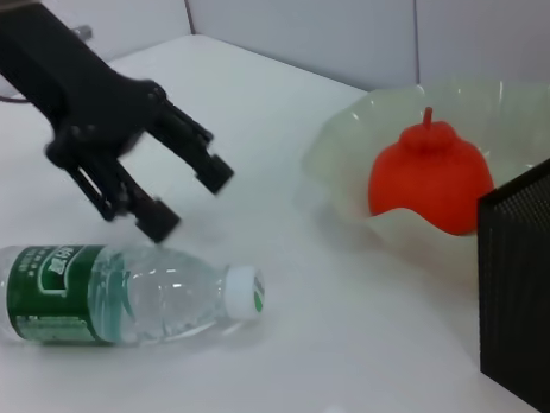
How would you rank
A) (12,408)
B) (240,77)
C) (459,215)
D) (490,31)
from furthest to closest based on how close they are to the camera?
(240,77) → (490,31) → (459,215) → (12,408)

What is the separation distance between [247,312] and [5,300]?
0.15 metres

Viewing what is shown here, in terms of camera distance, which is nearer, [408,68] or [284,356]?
[284,356]

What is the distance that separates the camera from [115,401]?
41.8cm

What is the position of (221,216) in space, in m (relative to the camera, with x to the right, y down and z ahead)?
(-0.043, 0.008, 0.571)

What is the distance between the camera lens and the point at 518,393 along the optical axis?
37.5cm

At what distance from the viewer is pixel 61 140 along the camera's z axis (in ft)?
1.34

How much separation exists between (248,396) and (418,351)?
100mm

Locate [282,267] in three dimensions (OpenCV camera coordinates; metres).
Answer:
(0.005, 0.043, 0.503)

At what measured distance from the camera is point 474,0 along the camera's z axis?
0.58 meters

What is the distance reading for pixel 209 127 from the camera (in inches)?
28.19

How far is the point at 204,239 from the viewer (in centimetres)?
54.8

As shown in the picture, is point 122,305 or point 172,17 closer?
point 122,305

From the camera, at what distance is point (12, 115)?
0.82 meters

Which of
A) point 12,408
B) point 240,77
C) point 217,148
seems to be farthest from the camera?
point 240,77

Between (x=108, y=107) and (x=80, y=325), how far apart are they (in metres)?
0.13

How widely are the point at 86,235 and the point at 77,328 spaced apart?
0.511ft

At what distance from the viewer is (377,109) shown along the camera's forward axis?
1.889ft

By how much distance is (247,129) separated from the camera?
2.301 feet

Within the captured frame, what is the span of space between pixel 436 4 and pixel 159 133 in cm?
29.8

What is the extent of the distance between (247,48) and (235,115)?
0.19m

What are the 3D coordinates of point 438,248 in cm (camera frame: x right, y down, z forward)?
(10.2, 2.6, 45.0)

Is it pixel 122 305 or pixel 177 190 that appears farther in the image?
pixel 177 190
